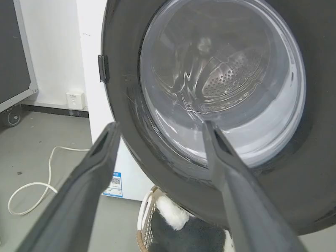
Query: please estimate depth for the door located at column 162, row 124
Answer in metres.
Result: 0.535 metres from the camera.
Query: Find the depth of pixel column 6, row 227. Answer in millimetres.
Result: Its depth is about 621 millimetres.
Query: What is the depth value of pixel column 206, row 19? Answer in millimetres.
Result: The depth is 427 millimetres.
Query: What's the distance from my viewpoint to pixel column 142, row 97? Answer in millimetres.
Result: 495 millimetres, roughly.
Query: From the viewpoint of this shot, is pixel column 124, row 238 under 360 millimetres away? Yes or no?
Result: no
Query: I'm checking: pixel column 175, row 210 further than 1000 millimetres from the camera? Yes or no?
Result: no
